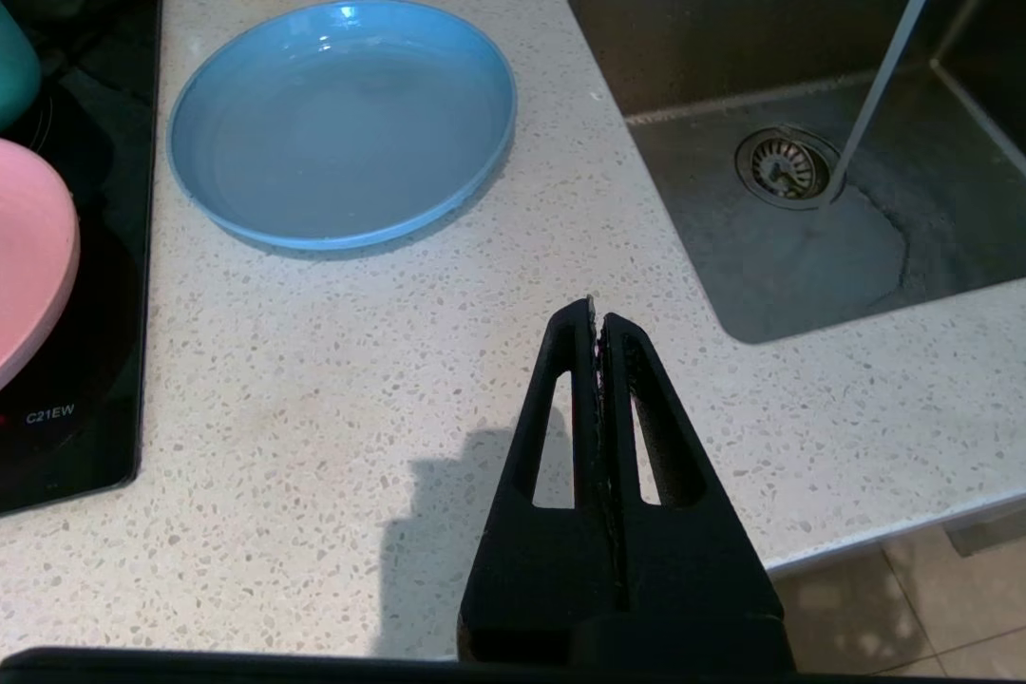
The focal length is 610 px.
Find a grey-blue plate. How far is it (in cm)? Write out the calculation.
Location: (342, 129)
Endpoints: (170, 124), (513, 124)
Apparent span = 513 - 170 = 343 px
Actual span ≈ 19.8 cm
Distance = focal length * actual span / apparent span = 610 * 19.8 / 343 = 35.2 cm
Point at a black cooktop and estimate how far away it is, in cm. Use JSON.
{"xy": [42, 449], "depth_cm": 28.5}
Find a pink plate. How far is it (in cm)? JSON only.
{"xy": [0, 219], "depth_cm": 32.5}
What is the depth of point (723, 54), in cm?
64.4
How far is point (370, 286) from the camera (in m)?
0.335
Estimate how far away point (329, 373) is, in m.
0.313
